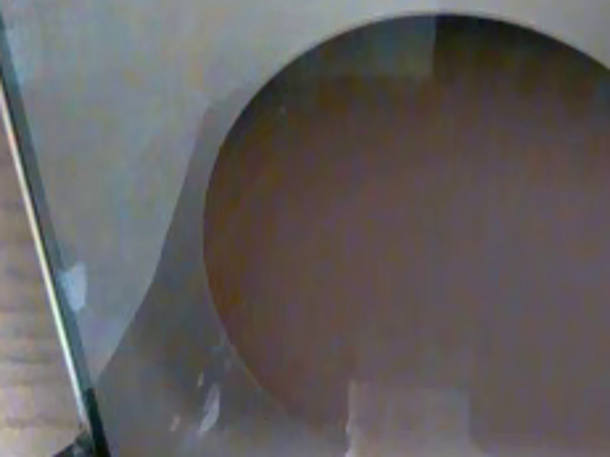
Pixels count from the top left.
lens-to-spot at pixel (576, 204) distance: 7.4cm
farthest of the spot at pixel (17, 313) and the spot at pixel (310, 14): the spot at pixel (17, 313)
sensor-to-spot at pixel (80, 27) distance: 7.9cm
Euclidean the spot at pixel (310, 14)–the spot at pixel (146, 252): 2.7cm
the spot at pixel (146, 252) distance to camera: 8.5cm
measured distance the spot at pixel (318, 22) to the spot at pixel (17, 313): 4.9cm
